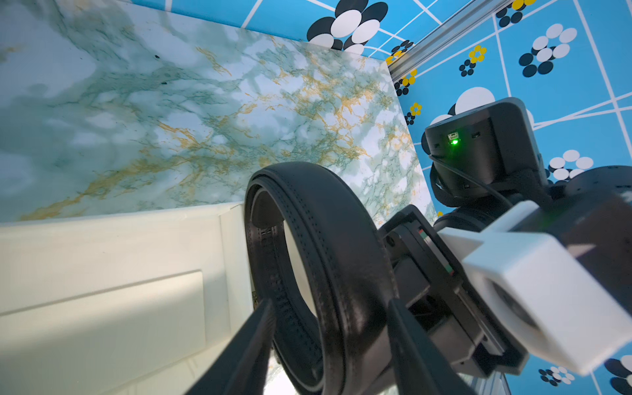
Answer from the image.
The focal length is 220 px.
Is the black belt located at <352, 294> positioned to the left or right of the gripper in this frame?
right
